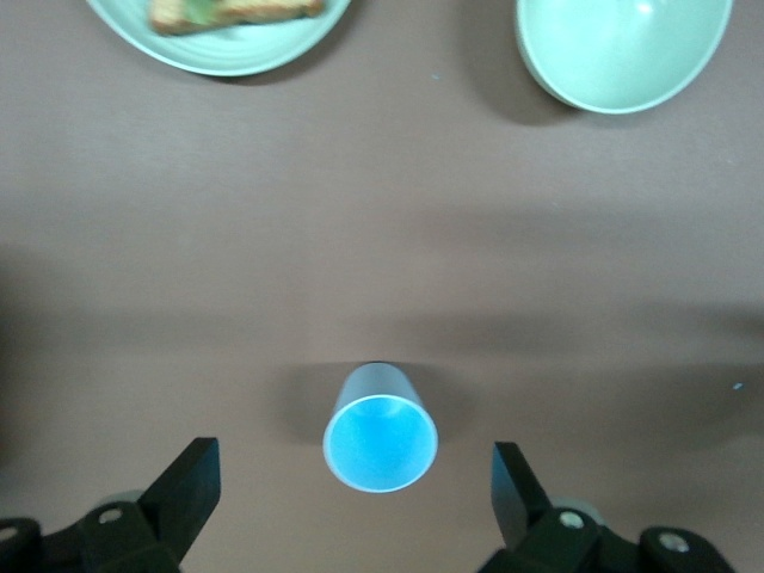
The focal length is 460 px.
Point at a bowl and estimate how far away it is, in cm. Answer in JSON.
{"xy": [609, 56], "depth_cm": 33.4}
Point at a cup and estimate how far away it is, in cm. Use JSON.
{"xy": [380, 436], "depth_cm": 38.5}
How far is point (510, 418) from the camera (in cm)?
41.5
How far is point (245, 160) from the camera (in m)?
0.351
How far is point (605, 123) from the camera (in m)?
0.357
